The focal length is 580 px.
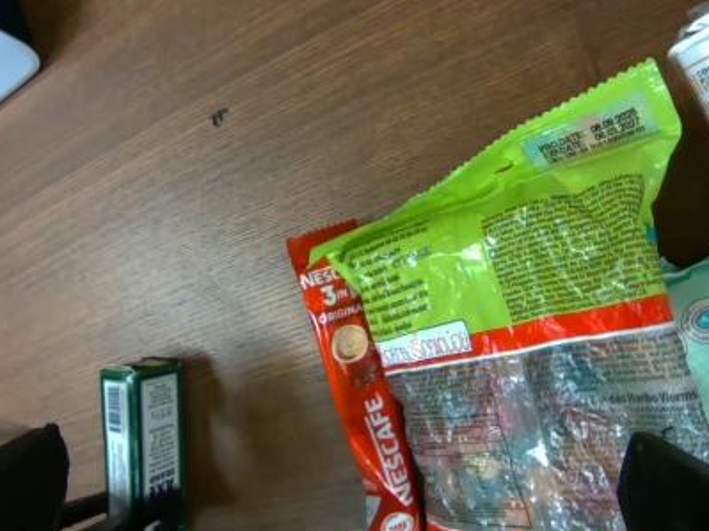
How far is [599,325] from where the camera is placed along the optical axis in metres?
0.181

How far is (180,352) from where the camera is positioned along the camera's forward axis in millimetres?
313

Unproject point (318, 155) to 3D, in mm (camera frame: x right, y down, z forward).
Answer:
(-17, -54, 279)

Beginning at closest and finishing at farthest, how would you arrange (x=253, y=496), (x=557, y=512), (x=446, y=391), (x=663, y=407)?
(x=663, y=407) < (x=557, y=512) < (x=446, y=391) < (x=253, y=496)

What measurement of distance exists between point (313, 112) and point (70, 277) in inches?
7.29

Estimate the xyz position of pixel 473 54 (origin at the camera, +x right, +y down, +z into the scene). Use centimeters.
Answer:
(5.2, -9.2, 24.9)

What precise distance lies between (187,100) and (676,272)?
247 millimetres

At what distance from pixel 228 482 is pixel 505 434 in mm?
162

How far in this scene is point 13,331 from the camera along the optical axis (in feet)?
1.199

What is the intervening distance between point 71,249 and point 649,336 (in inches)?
12.29

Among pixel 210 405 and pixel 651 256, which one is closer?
pixel 651 256

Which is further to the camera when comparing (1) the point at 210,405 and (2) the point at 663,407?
(1) the point at 210,405

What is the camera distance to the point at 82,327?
34.2 cm

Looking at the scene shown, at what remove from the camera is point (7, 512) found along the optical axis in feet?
0.260

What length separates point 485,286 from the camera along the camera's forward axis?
204mm

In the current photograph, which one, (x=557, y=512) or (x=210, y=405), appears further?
(x=210, y=405)

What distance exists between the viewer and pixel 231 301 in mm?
300

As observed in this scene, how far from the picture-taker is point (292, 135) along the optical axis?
0.932ft

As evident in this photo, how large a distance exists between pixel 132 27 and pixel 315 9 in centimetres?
11.8

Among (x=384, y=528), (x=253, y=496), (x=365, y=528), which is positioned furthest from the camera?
(x=253, y=496)

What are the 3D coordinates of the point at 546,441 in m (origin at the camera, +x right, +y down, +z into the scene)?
(0.065, 0.059, 0.197)

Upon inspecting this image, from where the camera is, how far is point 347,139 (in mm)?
272

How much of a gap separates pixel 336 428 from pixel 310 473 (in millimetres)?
28
